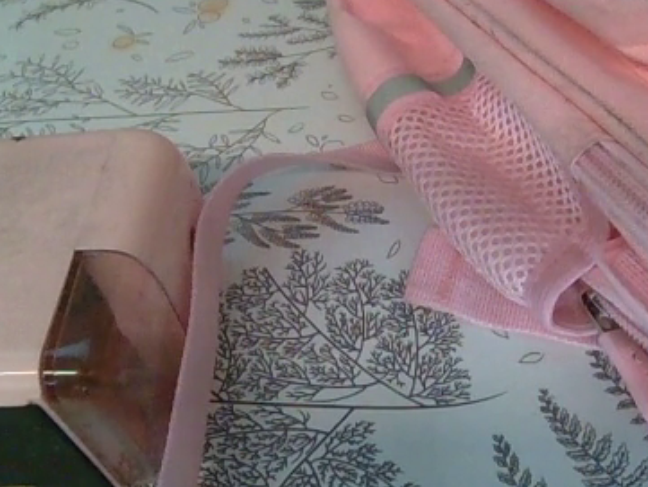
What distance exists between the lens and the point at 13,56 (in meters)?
0.306

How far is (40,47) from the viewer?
12.14 inches

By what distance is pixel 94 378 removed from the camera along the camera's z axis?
14.8cm

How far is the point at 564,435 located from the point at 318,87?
161mm

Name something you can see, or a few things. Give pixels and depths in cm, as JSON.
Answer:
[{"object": "loose pink strap", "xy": [192, 358], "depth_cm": 17.2}]

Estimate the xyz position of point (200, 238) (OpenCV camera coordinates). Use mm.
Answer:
(-32, -1, 188)

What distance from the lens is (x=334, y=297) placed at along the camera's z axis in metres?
0.206

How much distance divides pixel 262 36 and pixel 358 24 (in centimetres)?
6.3

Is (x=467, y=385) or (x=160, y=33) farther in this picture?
(x=160, y=33)

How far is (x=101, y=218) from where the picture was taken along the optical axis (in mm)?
160

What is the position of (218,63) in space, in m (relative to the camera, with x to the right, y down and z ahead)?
(-0.042, -0.072, 0.288)

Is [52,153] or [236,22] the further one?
[236,22]

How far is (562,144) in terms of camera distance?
0.166m

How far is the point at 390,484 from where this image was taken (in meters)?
0.168

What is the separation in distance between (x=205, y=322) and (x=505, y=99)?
10.4 centimetres

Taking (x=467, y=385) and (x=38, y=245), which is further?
(x=467, y=385)

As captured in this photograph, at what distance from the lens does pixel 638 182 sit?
5.98 inches

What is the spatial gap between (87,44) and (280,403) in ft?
0.643
